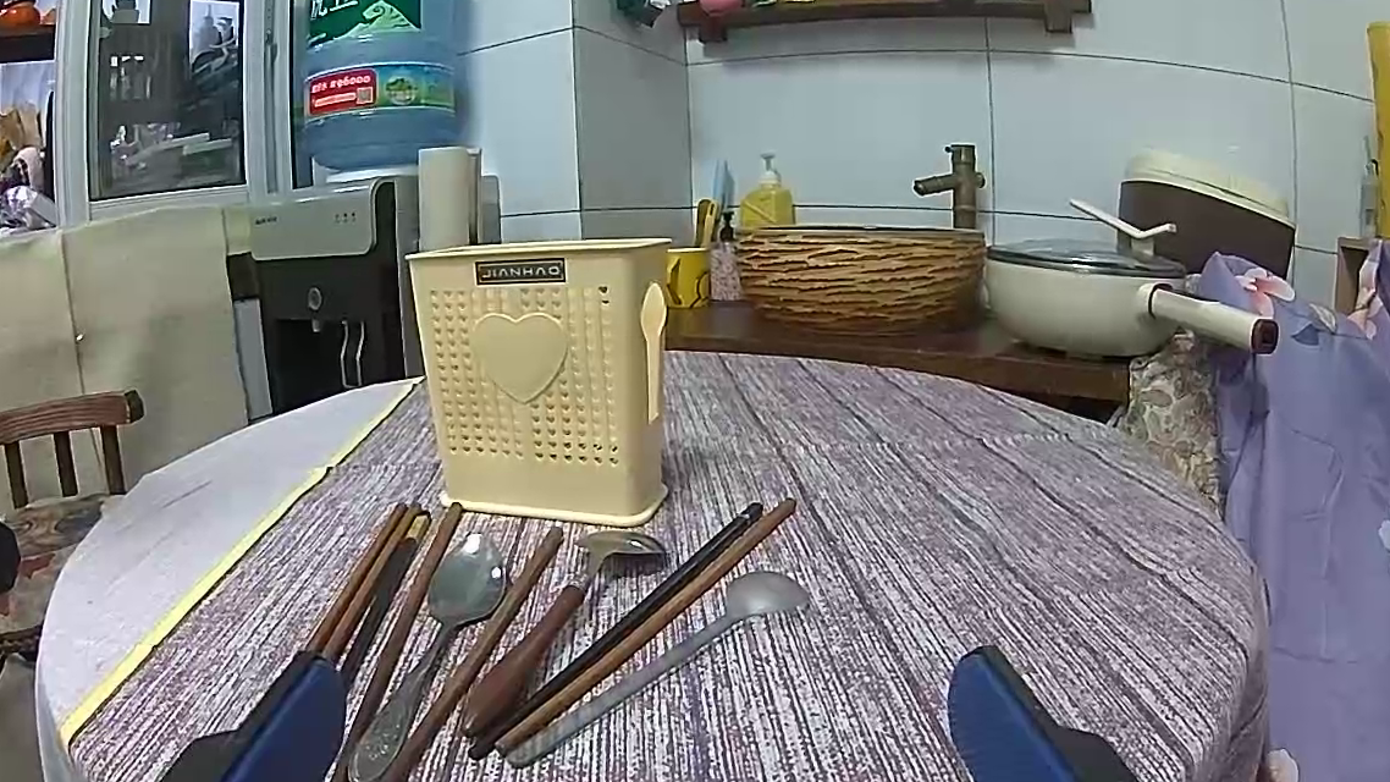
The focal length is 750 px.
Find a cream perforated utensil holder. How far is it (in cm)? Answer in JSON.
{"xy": [544, 354], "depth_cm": 40.2}
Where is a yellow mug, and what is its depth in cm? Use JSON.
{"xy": [687, 282], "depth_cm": 132.7}
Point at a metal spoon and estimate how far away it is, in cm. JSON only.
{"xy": [761, 591], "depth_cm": 33.4}
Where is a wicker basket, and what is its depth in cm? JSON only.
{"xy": [828, 277], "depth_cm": 95.2}
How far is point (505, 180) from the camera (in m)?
1.18
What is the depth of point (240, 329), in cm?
113.3
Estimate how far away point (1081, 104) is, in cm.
105.6
